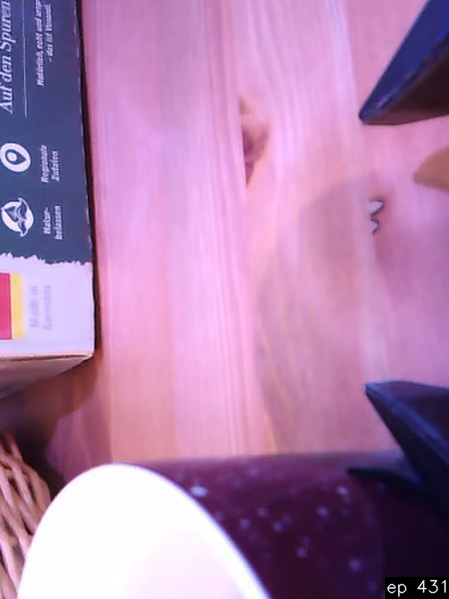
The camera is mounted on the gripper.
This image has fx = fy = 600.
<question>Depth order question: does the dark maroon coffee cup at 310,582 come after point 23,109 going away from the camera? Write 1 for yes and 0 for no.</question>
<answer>0</answer>
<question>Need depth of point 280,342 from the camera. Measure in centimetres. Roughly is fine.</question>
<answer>Depth: 18 cm.</answer>
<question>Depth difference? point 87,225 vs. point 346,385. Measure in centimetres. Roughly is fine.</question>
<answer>It's 11 cm farther away.</answer>
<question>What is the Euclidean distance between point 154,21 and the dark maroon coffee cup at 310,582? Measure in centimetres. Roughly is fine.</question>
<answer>About 23 cm apart.</answer>
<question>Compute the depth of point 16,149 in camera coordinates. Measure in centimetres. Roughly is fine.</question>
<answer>The depth is 26 cm.</answer>
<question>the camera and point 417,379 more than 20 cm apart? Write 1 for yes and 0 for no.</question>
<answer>0</answer>
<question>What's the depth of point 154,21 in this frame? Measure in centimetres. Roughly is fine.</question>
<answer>Looks like 24 cm.</answer>
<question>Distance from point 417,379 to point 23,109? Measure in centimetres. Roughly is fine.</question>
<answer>Around 21 cm.</answer>
